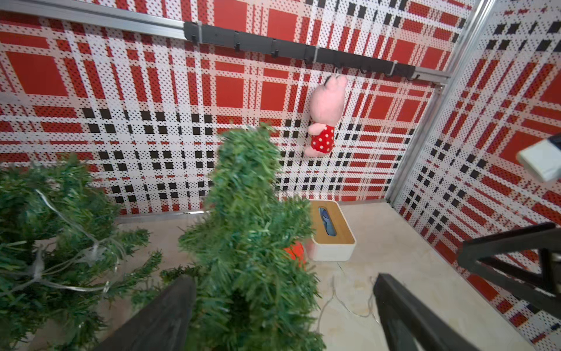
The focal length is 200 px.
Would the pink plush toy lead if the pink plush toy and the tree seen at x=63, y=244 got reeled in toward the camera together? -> no
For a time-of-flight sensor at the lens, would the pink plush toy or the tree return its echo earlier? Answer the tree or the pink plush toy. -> the tree
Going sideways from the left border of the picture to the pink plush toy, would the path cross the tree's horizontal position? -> yes
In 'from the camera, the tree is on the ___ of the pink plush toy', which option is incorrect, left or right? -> right
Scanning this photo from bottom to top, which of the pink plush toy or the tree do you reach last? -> the pink plush toy
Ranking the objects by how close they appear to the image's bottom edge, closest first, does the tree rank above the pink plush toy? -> yes
